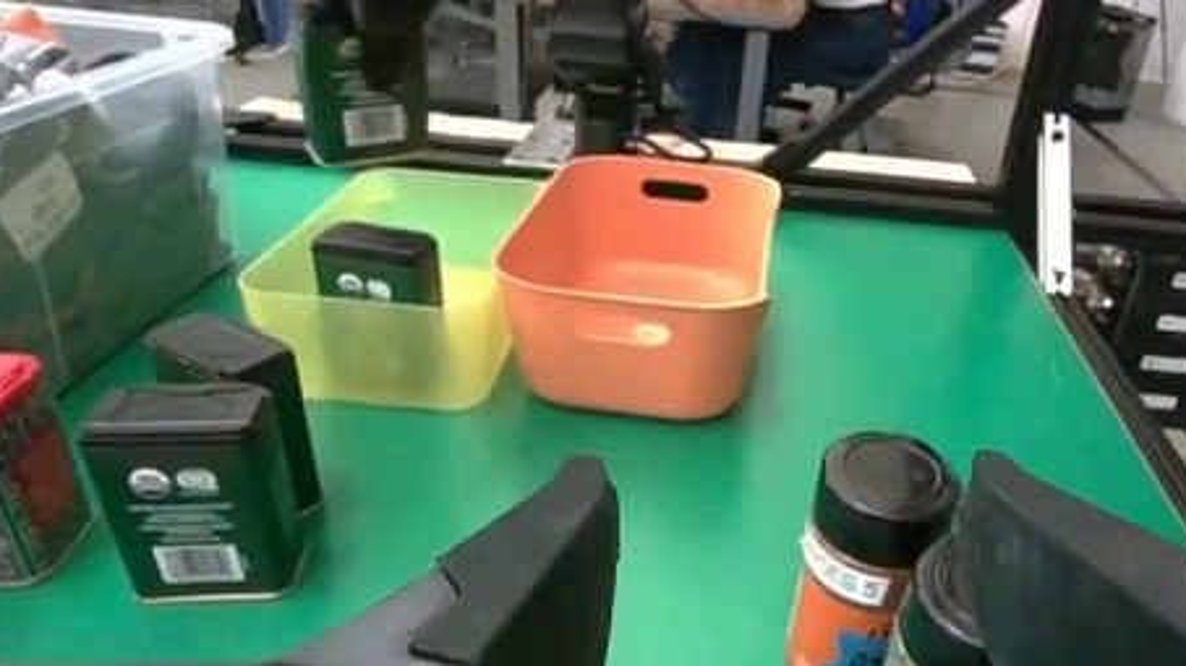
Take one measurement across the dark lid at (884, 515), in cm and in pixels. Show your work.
True size ≈ 4.4 cm
Opposite edges: (876, 565), (897, 436)
Size in the image = √((897 − 876)² + (565 − 436)²) = 131 px
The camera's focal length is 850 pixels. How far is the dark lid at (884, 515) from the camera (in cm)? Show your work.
Distance from the camera = focal length × true size ÷ size in the image = 850 × 4.4 ÷ 131 = 28.5 cm
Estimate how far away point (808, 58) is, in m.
2.272
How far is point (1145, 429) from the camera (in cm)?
49.7
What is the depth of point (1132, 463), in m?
0.472
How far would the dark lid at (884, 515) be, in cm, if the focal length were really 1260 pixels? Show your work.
Distance from the camera = focal length × true size ÷ size in the image = 1260 × 4.4 ÷ 131 = 42.3 cm
